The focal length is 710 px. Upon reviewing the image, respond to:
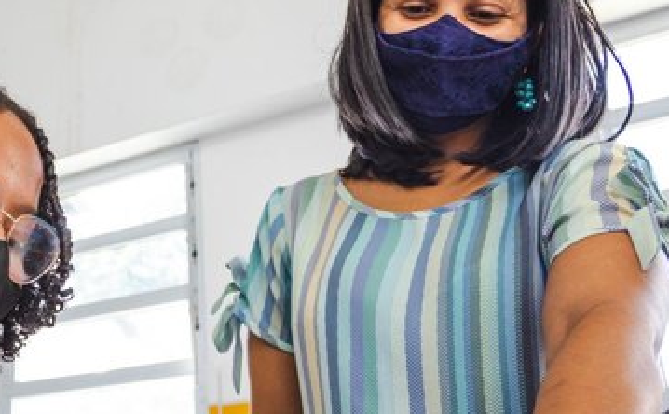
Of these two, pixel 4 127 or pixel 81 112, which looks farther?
pixel 81 112

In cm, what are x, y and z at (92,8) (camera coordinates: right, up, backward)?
(-104, 83, -307)

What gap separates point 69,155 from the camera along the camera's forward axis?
9.46 ft

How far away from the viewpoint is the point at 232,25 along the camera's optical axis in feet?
8.91

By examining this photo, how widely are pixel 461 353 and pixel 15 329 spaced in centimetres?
78

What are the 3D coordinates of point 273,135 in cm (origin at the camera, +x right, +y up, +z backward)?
(-24, 26, -269)

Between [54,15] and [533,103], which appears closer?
[533,103]

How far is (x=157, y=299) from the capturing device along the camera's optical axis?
2.76 m

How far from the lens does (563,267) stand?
2.23ft

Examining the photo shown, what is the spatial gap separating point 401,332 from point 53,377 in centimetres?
263

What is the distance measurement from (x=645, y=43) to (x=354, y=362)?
204cm

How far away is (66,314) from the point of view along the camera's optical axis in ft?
9.88

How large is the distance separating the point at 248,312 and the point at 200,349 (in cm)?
173

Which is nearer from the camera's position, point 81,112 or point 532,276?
point 532,276

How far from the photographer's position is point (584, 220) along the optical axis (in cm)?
69

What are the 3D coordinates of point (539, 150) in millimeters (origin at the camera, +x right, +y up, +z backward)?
(228, 59, -846)

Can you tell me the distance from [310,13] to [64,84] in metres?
1.14

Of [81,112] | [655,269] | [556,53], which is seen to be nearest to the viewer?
[655,269]

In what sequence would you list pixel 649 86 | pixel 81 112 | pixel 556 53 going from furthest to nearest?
pixel 81 112, pixel 649 86, pixel 556 53

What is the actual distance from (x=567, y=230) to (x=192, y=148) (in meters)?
2.32

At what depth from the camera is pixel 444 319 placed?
2.40ft

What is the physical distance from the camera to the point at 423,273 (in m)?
0.77

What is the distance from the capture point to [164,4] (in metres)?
2.90
